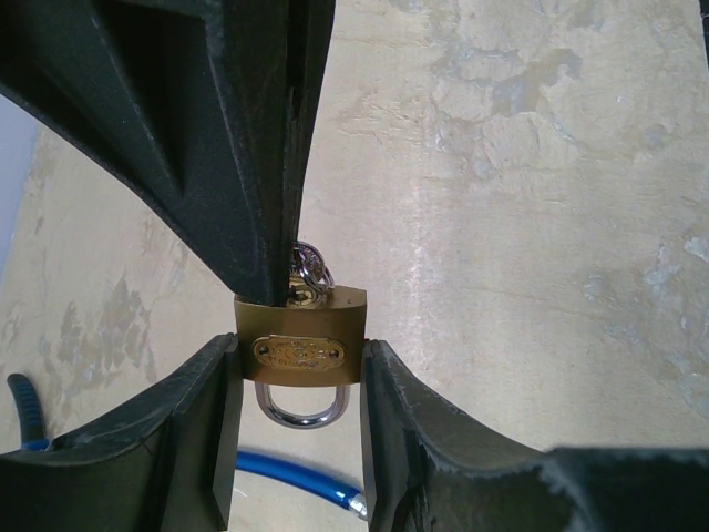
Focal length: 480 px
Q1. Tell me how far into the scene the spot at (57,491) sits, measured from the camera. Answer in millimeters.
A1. 43 millimeters.

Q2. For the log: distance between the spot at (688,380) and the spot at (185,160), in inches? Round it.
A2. 8 inches.

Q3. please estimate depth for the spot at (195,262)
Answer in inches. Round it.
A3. 15 inches.

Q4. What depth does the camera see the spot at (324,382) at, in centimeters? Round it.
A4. 14 centimeters.

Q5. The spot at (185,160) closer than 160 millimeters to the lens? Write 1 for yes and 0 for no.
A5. 1

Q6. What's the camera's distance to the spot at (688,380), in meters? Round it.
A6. 0.20 meters.

